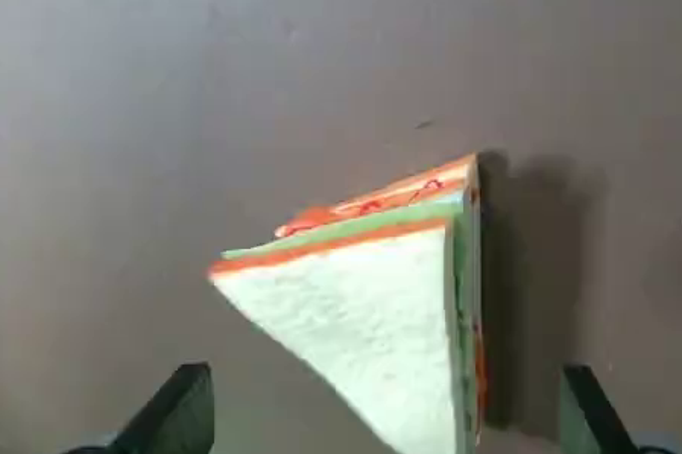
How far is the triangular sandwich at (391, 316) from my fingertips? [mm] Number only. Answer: 66
